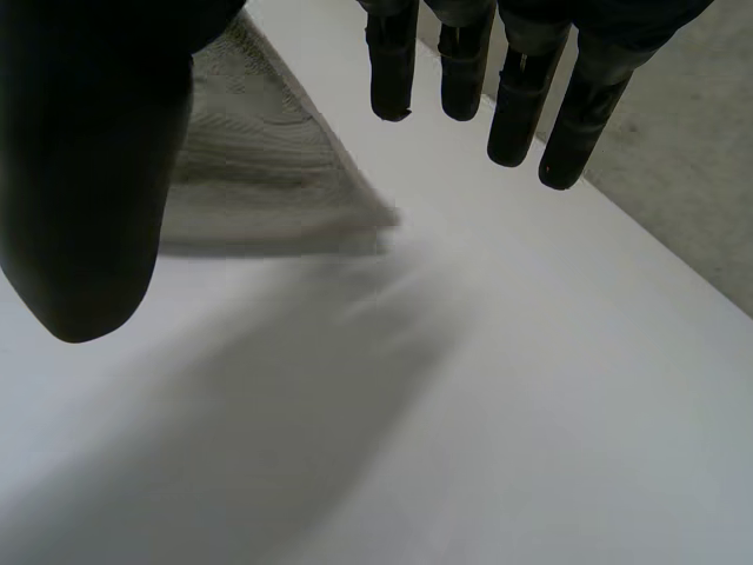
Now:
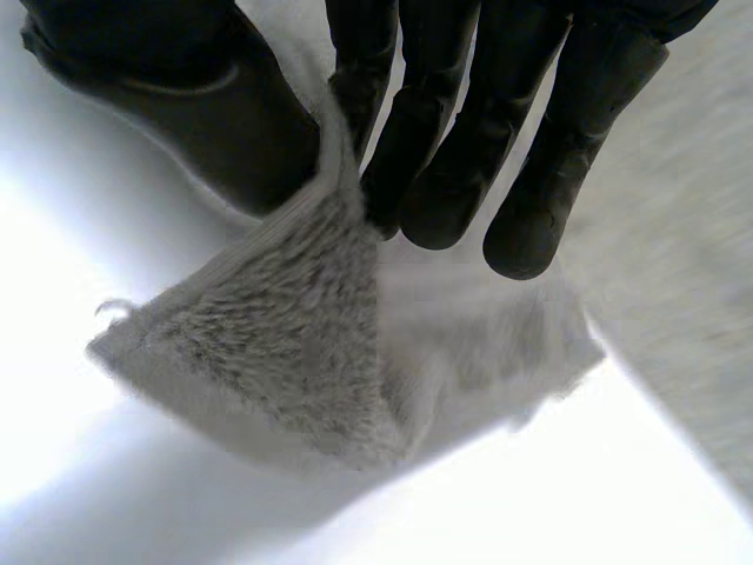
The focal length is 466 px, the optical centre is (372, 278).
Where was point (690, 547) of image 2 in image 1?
out of view
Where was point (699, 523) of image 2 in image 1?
out of view
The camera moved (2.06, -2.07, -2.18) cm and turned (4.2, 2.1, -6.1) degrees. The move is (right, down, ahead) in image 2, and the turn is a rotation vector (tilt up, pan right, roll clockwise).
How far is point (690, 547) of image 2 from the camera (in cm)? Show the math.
Same point in image 1: out of view, so can't triangulate
Depth by eye: about 35.9 cm
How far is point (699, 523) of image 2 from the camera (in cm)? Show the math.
Same point in image 1: out of view, so can't triangulate
Depth by eye: about 39.1 cm
